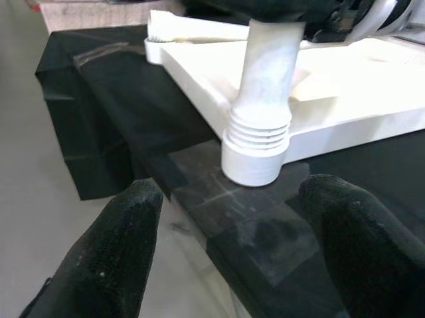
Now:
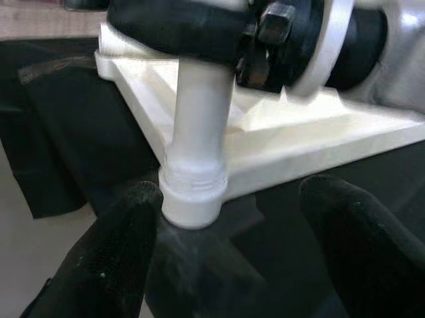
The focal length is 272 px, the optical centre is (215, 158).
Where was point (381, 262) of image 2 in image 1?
on the gripper
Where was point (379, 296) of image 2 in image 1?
on the gripper
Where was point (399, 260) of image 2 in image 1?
on the gripper
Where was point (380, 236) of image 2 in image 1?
on the gripper
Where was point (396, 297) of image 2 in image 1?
on the gripper
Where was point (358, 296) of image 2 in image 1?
on the gripper
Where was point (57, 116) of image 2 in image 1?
[115, 93]
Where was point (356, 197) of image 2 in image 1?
on the gripper
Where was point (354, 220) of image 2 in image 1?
on the gripper
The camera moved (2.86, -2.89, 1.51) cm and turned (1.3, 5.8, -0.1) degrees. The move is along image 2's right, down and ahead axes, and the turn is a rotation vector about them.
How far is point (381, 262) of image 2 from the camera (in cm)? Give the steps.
Match in image 1: it moves with the camera, so can't triangulate
Estimated depth ≈ 6.2 cm
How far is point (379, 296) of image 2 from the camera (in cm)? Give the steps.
Match in image 1: it moves with the camera, so can't triangulate
Estimated depth ≈ 6.2 cm
